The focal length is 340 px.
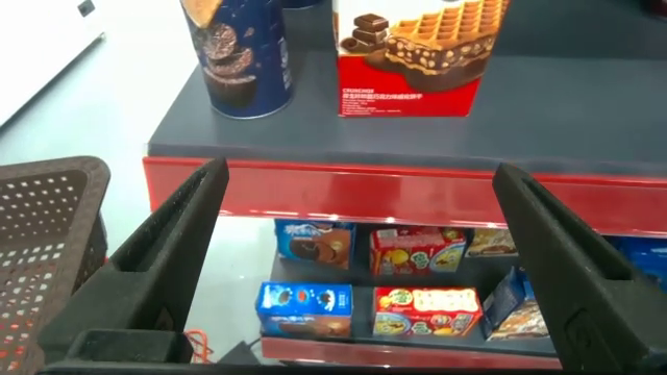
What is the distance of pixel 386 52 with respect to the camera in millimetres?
212

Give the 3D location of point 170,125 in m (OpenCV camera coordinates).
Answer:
(-0.120, -0.049, 0.251)

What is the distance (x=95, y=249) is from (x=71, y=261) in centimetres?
6.5

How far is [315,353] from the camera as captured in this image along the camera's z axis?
0.545 meters

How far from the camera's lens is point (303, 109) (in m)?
0.257

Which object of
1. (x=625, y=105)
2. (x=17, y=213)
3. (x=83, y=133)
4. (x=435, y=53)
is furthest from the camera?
(x=83, y=133)

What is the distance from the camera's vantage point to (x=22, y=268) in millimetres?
326

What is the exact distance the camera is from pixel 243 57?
0.715ft

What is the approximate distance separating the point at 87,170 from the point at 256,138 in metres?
0.179

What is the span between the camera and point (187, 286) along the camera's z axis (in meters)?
0.095

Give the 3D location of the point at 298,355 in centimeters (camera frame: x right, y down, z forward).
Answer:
(-5.7, 26.7, 55.4)

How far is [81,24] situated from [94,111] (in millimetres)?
850

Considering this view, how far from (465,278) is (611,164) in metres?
0.418

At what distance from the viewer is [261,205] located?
24.1 centimetres

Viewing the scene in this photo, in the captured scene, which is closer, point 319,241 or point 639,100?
point 639,100

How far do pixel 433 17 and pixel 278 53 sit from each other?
10.1cm

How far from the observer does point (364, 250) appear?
0.640 meters

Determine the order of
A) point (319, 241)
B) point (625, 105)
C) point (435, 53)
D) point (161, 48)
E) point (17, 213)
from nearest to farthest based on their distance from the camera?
point (435, 53) → point (625, 105) → point (17, 213) → point (319, 241) → point (161, 48)

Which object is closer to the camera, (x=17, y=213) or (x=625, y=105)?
(x=625, y=105)

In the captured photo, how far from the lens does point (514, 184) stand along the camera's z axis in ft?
0.374

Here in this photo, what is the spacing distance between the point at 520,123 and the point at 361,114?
11.5 cm

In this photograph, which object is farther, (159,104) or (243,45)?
(159,104)

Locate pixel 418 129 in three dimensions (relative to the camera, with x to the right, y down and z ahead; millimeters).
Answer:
(60, -44, 241)
